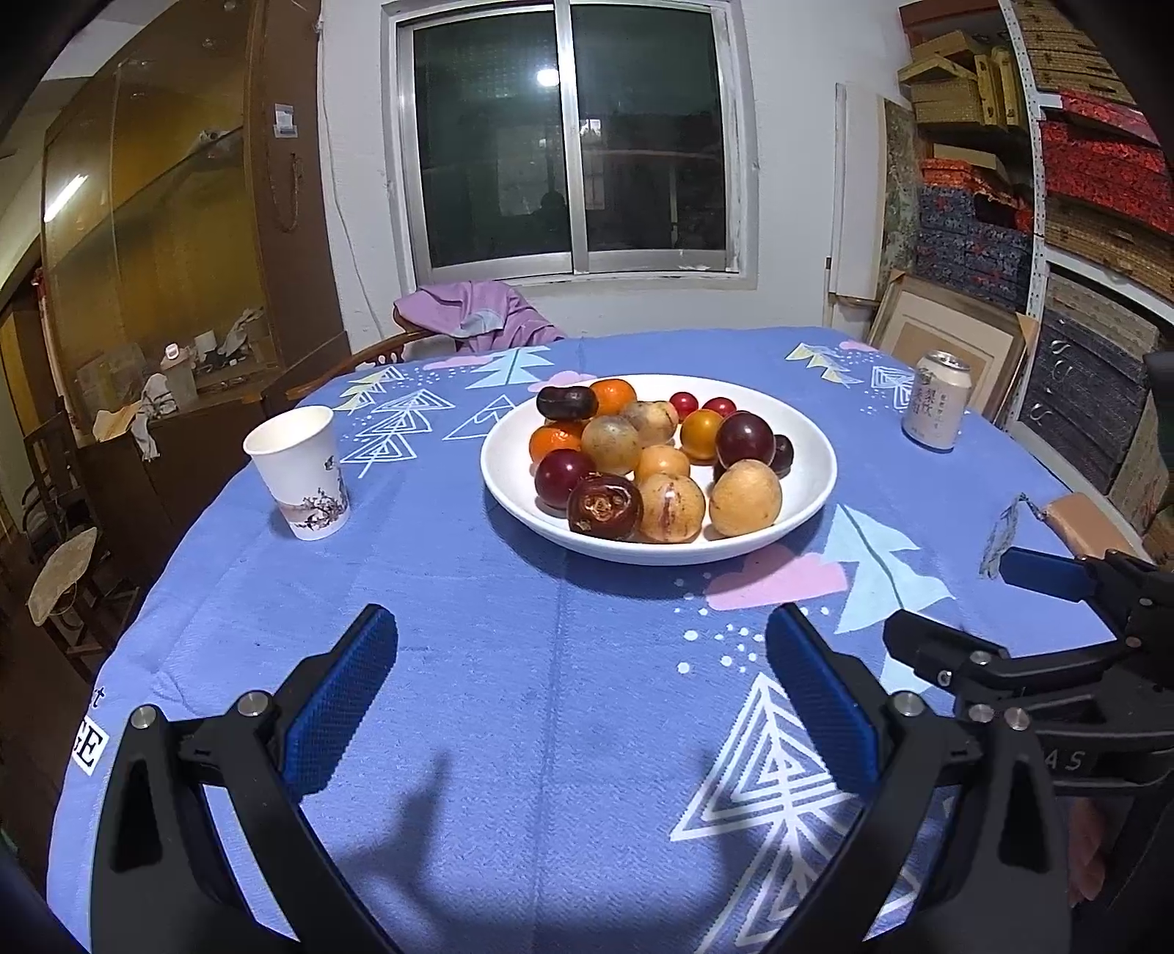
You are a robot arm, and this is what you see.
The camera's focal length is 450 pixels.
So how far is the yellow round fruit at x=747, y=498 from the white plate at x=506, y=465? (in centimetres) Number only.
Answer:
17.4
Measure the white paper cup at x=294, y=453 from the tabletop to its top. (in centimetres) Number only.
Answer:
8.0
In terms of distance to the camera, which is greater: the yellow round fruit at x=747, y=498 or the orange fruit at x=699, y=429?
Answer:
orange fruit
